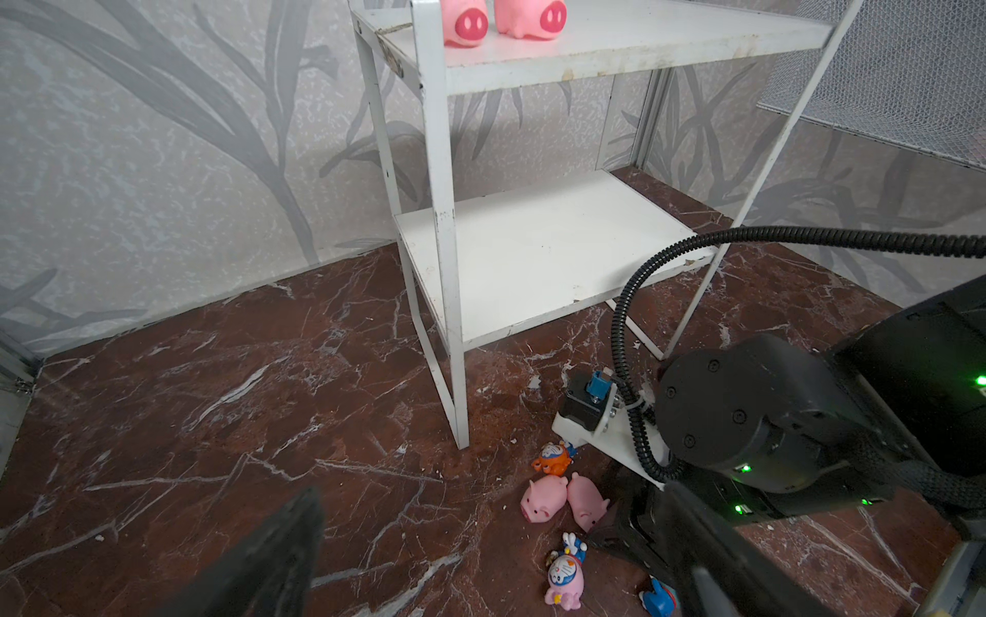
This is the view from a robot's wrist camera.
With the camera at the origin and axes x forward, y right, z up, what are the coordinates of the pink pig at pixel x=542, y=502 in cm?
32.3, 4.8, -17.1

